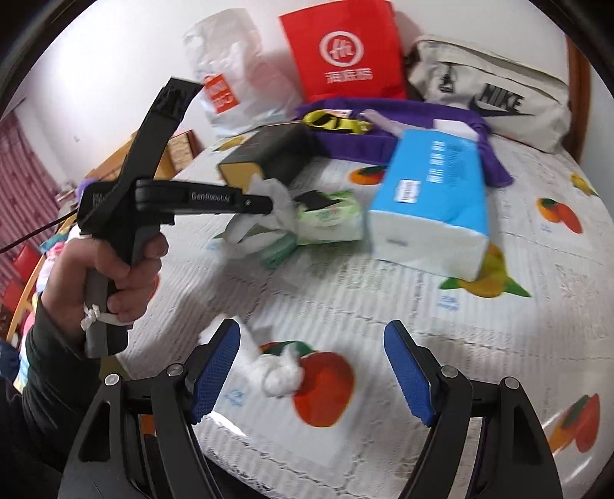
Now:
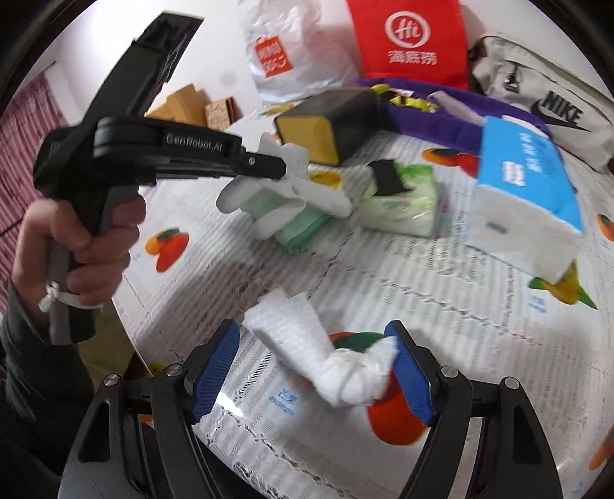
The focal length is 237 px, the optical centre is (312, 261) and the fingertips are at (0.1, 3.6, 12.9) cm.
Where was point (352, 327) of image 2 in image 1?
[278, 338]
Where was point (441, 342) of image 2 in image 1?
[349, 345]
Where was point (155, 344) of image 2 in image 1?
[141, 366]
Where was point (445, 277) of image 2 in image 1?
[353, 290]
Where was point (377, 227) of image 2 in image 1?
[298, 255]
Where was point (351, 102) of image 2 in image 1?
[281, 141]
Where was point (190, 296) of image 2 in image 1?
[165, 324]
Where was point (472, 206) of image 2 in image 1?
[372, 227]
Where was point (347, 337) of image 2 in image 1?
[274, 346]
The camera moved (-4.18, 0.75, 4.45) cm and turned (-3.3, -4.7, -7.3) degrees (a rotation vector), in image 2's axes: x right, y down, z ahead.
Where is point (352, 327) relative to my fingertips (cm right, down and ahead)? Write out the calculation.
Same point in image 1: (278, 338)
Lens distortion: too large to triangulate
Estimated depth ≈ 13.3 cm
Right of the camera ≈ 2.4 cm
Down from the camera ≈ 3.9 cm
Offset = (right, down, depth) - fingertips = (2.4, 3.9, 13.3) - (0.1, 3.6, 12.9) = (2.3, 0.3, 0.4) cm
Between the fingers? maybe
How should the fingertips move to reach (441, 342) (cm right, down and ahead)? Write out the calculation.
Same point in image 1: (349, 345)
Lens distortion: too large to triangulate
Estimated depth ≈ 11.3 cm
Right of the camera ≈ 7.3 cm
Down from the camera ≈ 4.6 cm
Offset = (right, down, depth) - fingertips = (7.3, 4.6, 11.3) - (0.1, 3.6, 12.9) = (7.2, 1.0, -1.6) cm
Between the fingers? no
